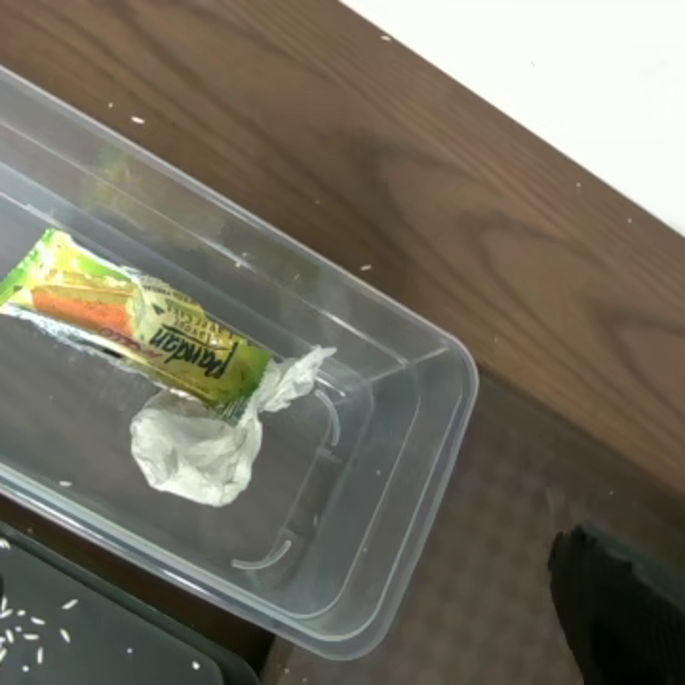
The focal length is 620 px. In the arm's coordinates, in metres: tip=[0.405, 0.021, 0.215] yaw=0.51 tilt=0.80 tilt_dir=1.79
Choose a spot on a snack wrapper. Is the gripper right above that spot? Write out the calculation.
Snack wrapper: pixel (134, 328)
Where the gripper would land: (140, 544)
Gap right in the picture ≈ -0.010 m
Gap up in the picture ≈ 0.099 m
Picture right, in the arm's axes = (cos(yaw), sin(yaw)) = (cos(0.51), sin(0.51)) = (0.873, 0.488)
Picture up, in the arm's axes = (-sin(yaw), cos(yaw)) = (-0.488, 0.873)
Move = gap right × picture right + gap up × picture up = -0.010 × (0.873, 0.488) + 0.099 × (-0.488, 0.873) = (-0.057, 0.082) m
New position = tip + move = (0.405, 0.021) + (-0.057, 0.082) = (0.348, 0.103) m
Distance to move = √((-0.057)² + 0.082²) = 0.100 m
Lined up (within 0.02 m)? 0.100 ≥ 0.02, so no
